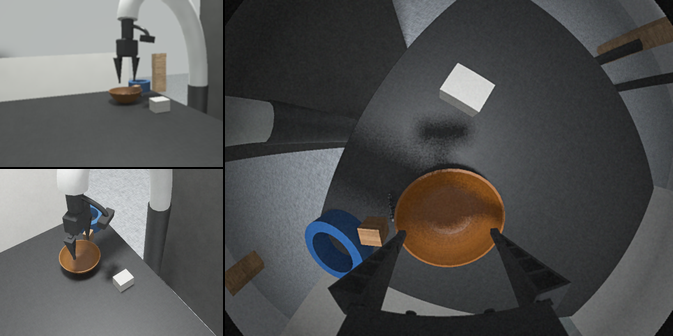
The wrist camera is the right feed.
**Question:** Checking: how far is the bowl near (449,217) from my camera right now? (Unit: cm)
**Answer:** That's 22.5 centimetres.

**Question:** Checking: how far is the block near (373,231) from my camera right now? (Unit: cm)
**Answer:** The camera is 18.5 centimetres from the block near (373,231).

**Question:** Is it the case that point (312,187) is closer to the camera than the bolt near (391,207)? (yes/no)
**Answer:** no

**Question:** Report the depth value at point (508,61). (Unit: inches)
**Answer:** Depth: 7.9 inches.

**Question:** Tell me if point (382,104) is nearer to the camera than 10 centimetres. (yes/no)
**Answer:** no

